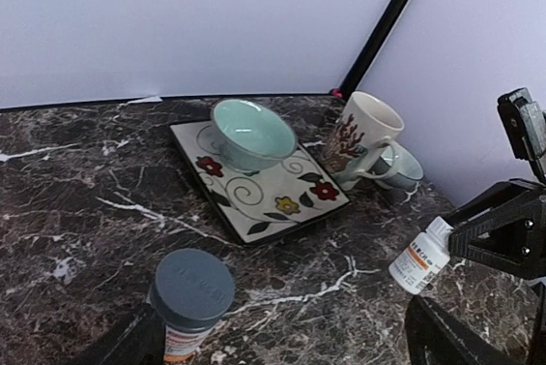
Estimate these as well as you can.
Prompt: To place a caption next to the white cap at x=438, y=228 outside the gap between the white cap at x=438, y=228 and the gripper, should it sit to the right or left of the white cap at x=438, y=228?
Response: right

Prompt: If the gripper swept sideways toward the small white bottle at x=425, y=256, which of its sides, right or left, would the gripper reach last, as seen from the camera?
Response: right

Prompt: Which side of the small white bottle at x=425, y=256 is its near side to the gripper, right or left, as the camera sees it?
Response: left

